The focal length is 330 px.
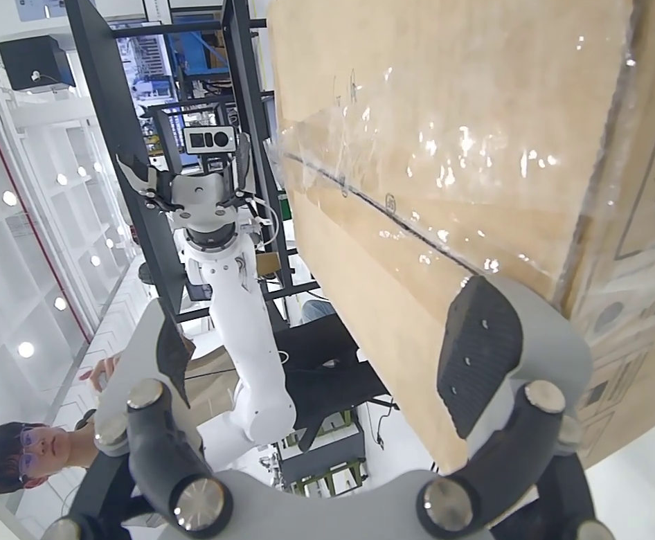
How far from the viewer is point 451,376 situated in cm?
9.4

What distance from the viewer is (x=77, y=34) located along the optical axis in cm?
64.9

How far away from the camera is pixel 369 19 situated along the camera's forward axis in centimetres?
12.5

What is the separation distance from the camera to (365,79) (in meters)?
0.14

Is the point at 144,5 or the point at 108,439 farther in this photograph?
the point at 144,5

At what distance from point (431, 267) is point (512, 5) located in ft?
0.28

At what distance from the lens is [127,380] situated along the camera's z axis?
86mm

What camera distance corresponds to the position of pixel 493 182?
0.09 m

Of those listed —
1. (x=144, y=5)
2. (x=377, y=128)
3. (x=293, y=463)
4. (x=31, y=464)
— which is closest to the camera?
(x=377, y=128)

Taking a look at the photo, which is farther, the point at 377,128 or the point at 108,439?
the point at 377,128

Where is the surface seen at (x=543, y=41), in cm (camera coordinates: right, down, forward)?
(4.6, -4.9, 6.6)

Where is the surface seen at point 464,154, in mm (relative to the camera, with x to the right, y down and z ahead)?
(41, -34, 99)

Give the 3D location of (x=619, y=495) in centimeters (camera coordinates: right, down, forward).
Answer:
(23.0, 17.9, 24.0)

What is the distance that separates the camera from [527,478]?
0.06 meters

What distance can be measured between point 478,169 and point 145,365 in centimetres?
10.7

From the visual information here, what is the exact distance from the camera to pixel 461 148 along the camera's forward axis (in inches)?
3.91

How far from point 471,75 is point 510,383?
8.0 centimetres

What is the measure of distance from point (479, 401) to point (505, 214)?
5.0cm

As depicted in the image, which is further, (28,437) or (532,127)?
(28,437)

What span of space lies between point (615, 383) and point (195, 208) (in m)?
0.39

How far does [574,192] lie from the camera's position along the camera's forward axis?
0.07m

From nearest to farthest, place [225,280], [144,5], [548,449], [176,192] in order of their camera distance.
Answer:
[548,449]
[176,192]
[225,280]
[144,5]

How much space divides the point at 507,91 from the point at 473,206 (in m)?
0.04
